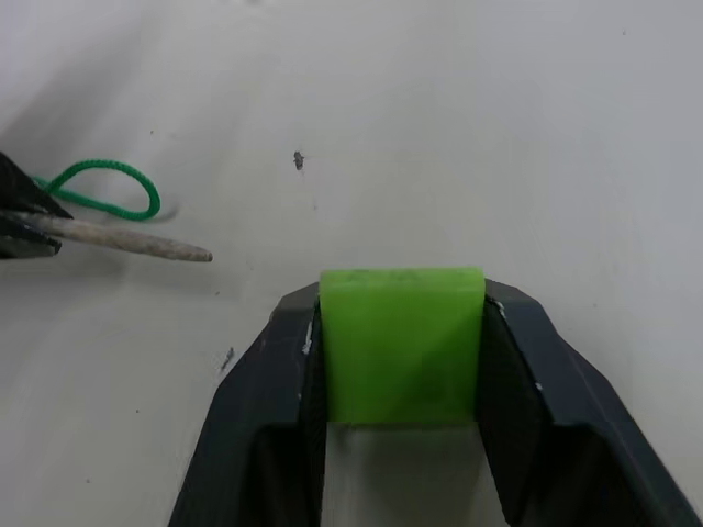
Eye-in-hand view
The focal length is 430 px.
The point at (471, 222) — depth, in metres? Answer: About 0.12 m.
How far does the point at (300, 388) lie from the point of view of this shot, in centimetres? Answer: About 6 cm.
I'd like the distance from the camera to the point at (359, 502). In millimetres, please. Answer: About 85 mm.
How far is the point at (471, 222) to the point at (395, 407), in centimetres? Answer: About 6 cm.
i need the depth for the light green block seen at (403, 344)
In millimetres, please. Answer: About 78 mm.
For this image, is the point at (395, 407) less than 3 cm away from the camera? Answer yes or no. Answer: No.
